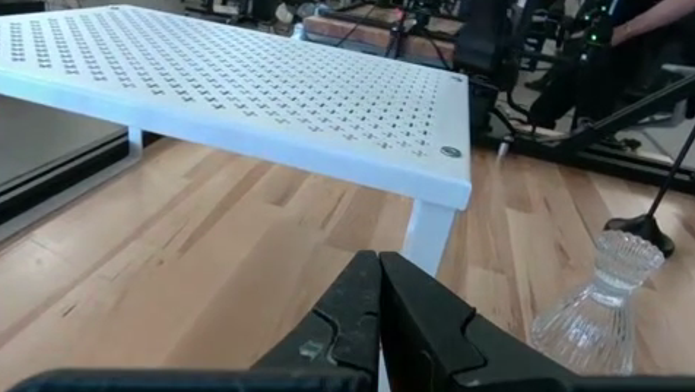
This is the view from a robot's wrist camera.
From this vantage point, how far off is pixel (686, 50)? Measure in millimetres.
About 2811 millimetres
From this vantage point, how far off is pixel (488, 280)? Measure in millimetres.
About 406 millimetres
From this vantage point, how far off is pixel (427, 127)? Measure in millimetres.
About 245 millimetres
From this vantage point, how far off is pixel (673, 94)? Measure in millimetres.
About 647 millimetres
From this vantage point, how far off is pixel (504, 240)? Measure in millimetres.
About 472 millimetres
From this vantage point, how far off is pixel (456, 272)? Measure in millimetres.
About 407 millimetres
